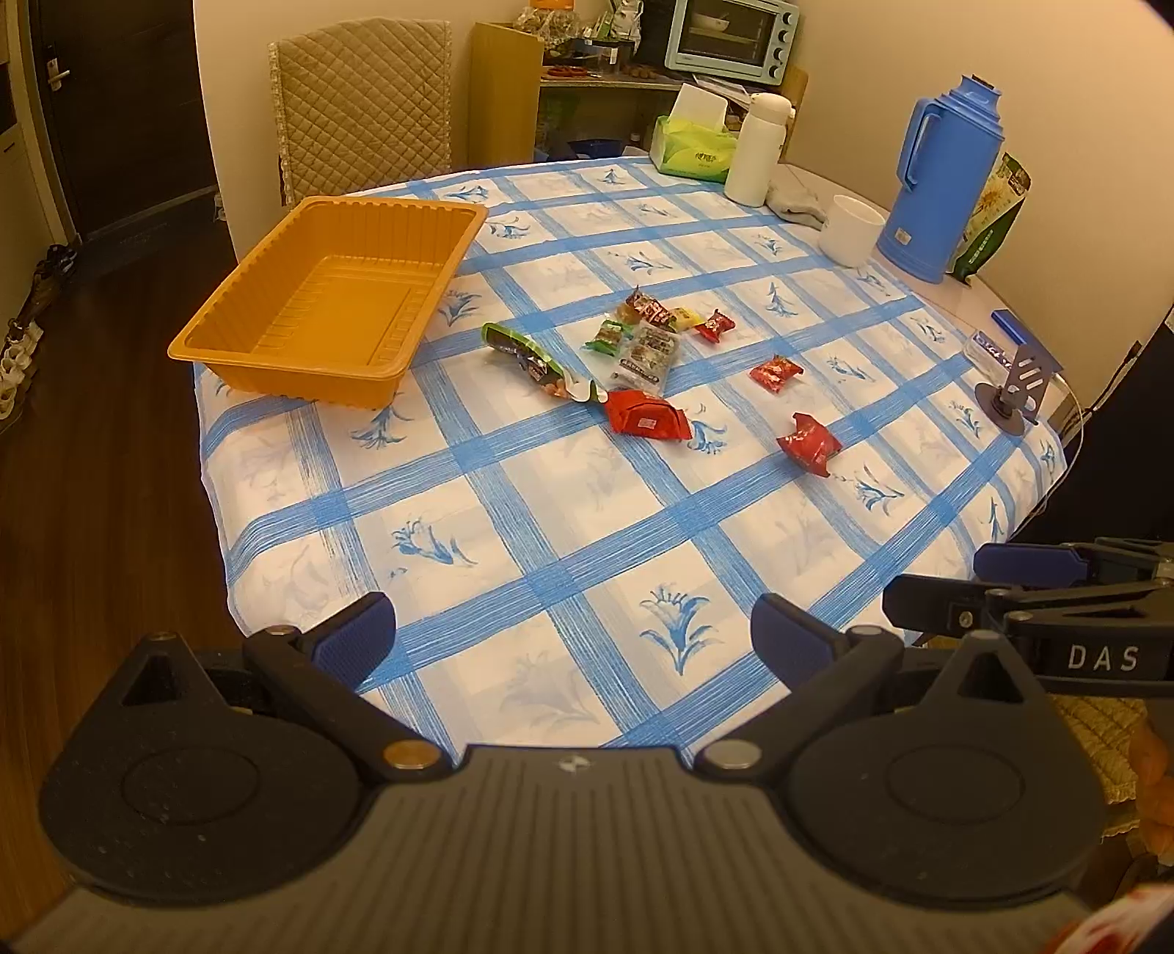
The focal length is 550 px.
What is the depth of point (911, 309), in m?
0.641
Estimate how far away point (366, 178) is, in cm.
114.0
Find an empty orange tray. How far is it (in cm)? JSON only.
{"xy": [334, 294], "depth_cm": 50.0}
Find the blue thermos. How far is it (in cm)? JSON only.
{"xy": [943, 180], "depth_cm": 60.4}
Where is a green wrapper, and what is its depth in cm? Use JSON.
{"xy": [525, 358], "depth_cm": 43.7}
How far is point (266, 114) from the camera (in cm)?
103.3
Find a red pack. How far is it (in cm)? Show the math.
Position in the image: (648, 413)
Edge pixels: (604, 407), (689, 422)
Span in pixels = √((689 - 604)² + (422 - 407)²) = 86 px
Actual span ≈ 6.8 cm
Distance from the camera = focal length × actual span / span in pixels = 550 × 6.8 / 86 = 43.5 cm
